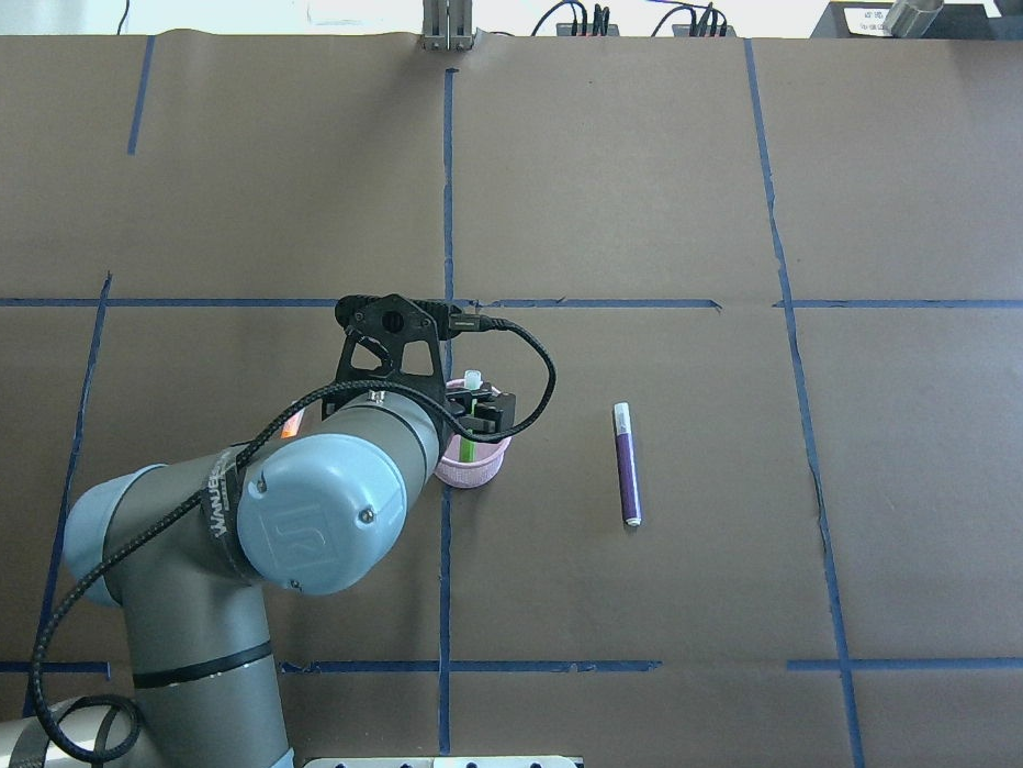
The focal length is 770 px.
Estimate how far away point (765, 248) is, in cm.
93.0
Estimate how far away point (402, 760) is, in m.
0.717
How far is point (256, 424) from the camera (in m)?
0.845
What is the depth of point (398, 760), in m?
0.717
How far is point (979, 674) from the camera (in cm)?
75.9
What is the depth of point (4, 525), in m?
0.799
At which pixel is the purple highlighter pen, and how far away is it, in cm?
(622, 412), 85.2 cm
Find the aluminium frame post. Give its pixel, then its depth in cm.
(447, 25), 99.2 cm
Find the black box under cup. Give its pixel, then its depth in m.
(957, 20), 1.105 m
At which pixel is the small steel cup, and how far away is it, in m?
(907, 19), 1.075 m
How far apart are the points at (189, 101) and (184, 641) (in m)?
0.799
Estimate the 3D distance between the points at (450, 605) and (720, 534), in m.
0.291
